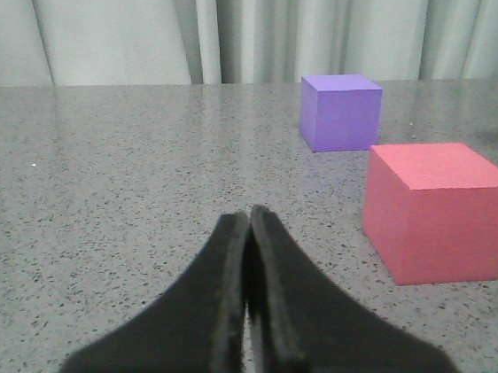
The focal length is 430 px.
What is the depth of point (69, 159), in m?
0.394
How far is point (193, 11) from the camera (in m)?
0.633
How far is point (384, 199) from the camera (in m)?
0.252
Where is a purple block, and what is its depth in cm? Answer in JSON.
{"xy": [339, 111], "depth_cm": 39.6}
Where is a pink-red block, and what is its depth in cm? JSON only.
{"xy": [437, 214], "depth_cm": 22.3}
